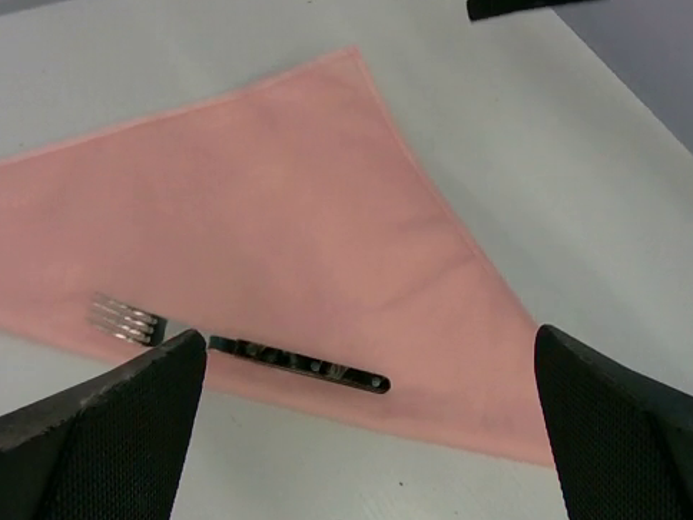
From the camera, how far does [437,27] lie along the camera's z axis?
616 millimetres

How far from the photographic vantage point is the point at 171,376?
0.13m

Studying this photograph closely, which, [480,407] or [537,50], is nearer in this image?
[480,407]

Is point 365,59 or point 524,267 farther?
point 365,59

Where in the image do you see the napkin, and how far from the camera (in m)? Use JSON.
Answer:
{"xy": [262, 211], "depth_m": 0.460}

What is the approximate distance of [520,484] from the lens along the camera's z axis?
15.97 inches

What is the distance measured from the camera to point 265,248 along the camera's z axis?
44.6 cm

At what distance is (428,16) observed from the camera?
0.62 m

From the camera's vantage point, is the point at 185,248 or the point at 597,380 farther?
the point at 185,248

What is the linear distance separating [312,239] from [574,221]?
261 millimetres

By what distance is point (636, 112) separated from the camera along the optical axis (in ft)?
2.08

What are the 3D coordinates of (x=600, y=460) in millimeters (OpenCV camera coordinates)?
(49, 39, 106)

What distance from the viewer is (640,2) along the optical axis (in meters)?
0.65

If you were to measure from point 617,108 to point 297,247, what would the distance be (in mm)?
424

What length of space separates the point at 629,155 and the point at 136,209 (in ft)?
1.64

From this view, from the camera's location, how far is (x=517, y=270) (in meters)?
0.49

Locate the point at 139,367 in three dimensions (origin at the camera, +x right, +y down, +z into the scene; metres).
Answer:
(-0.043, 0.022, 0.118)

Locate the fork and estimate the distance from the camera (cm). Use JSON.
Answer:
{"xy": [248, 348], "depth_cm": 39.8}

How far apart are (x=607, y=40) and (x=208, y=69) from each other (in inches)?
19.88
